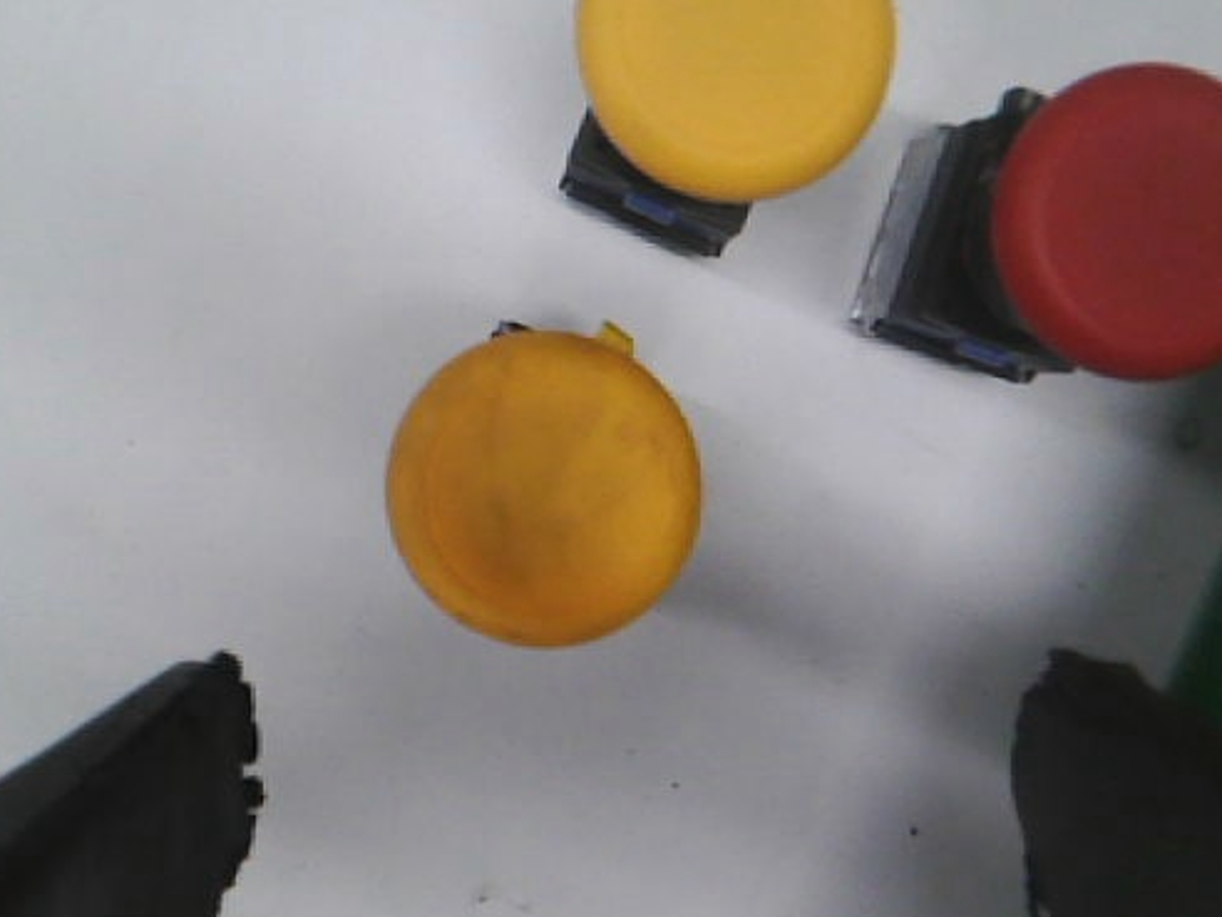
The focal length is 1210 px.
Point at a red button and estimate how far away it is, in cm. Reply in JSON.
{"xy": [1146, 192], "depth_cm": 14.9}
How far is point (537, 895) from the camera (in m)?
0.23
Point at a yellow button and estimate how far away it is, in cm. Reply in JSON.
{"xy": [736, 38], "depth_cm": 14.4}
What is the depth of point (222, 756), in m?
0.11
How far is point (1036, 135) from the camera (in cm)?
14.9
